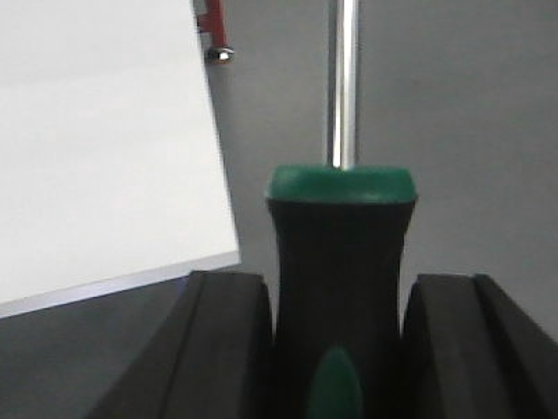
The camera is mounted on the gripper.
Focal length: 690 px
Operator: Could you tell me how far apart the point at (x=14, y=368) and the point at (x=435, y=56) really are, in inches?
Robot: Roughly 52.3 inches in a straight line.
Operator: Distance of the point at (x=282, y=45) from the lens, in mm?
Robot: Roughly 2032 millimeters from the viewpoint.
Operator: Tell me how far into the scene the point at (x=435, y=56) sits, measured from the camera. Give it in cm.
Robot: Maybe 195.7 centimeters.
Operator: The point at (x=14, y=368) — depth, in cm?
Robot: The point at (x=14, y=368) sits about 146.0 centimeters away.
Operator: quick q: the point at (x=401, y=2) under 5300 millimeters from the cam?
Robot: yes
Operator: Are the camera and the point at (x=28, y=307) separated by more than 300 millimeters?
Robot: yes
